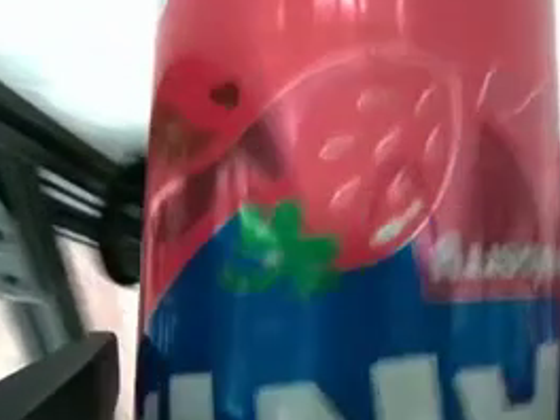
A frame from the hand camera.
measured depth of point (433, 382): 7.4 centimetres.
point (338, 121) depth from viewpoint: 7.8 centimetres.
point (448, 66) camera range: 8.1 centimetres.
far object point (306, 88) vs point (1, 143): Point (1, 143).
point (346, 355) distance from lens: 7.3 centimetres.
point (448, 66)–point (1, 143) distance: 16.2 centimetres.
range to point (518, 202): 8.2 centimetres.
